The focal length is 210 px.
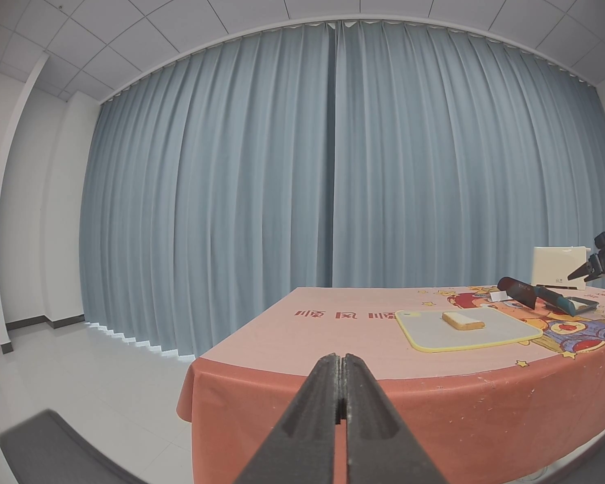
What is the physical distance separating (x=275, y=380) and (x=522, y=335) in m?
0.396

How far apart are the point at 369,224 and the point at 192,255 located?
1.277 meters

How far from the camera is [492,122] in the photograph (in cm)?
101.5

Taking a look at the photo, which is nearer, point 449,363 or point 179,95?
point 449,363

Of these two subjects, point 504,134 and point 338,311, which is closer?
point 338,311

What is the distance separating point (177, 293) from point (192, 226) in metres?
0.545

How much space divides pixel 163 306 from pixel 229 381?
5.906 feet

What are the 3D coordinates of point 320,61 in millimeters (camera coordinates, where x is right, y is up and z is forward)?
(87, 1375, 1325)

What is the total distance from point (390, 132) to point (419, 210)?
0.544 metres

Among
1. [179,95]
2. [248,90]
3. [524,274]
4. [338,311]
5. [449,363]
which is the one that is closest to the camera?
[449,363]

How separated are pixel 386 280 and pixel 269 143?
1180mm

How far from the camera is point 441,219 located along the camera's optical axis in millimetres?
1115

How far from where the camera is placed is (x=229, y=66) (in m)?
1.519

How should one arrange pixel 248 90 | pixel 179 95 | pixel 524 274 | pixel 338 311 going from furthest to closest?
pixel 179 95 > pixel 248 90 > pixel 524 274 > pixel 338 311

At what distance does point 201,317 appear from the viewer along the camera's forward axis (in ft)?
4.990

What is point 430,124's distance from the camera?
1.129 m

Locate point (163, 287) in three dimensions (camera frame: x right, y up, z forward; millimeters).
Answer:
(-1165, -366, 1600)

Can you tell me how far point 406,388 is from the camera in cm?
18.0

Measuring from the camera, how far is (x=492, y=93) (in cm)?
99.2

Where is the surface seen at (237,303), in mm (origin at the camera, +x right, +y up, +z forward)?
(-460, -421, 1433)

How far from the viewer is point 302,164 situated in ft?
4.341

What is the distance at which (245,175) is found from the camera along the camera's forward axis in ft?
4.739

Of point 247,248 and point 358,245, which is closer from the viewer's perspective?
point 358,245
